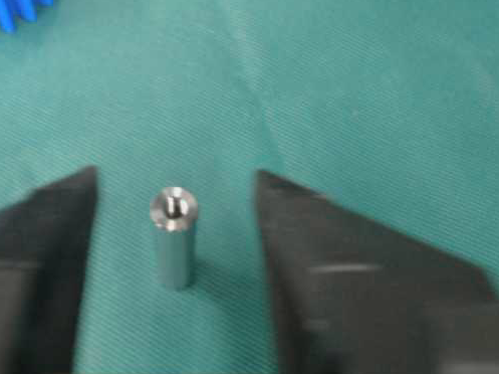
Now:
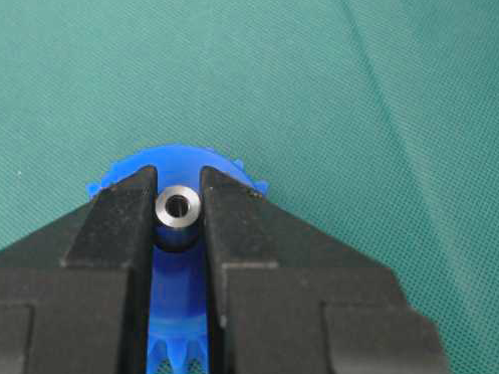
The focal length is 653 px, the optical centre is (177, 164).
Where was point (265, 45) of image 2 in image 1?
out of view
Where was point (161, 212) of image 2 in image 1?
moved
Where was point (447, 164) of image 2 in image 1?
out of view
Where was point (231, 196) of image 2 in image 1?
on the gripper
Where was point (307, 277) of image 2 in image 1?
on the gripper
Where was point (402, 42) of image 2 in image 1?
out of view
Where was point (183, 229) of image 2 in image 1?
moved
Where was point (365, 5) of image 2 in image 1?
out of view
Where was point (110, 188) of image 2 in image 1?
on the gripper
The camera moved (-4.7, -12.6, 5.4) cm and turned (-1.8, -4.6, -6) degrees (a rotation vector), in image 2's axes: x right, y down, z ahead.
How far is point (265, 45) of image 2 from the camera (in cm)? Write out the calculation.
In image 1: out of view, so can't triangulate
Depth by eye ≈ 24.8 cm
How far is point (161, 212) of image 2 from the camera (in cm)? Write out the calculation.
In image 1: it moved, so can't triangulate
Depth by eye ≈ 13.9 cm
